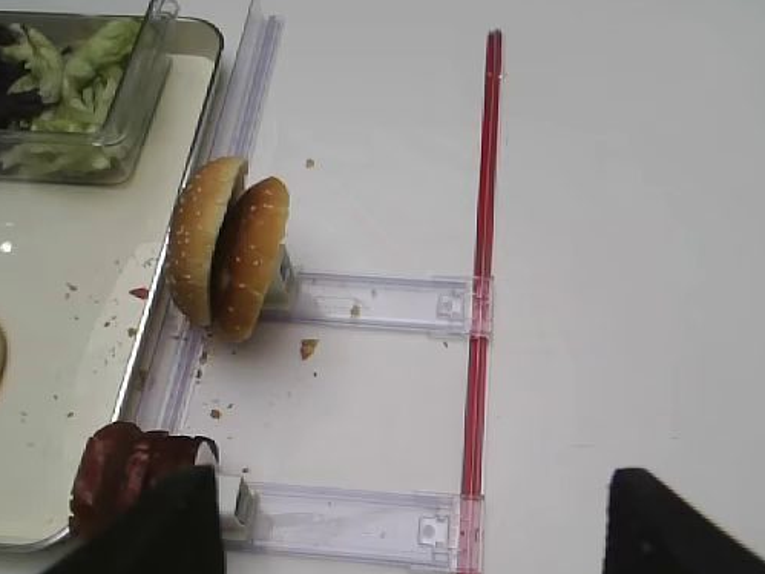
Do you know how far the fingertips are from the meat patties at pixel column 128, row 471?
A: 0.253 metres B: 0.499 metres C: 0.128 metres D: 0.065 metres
A
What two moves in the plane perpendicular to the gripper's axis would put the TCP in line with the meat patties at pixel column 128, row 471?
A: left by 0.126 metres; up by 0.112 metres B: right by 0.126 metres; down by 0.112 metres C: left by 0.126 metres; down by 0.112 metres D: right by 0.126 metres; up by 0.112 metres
C
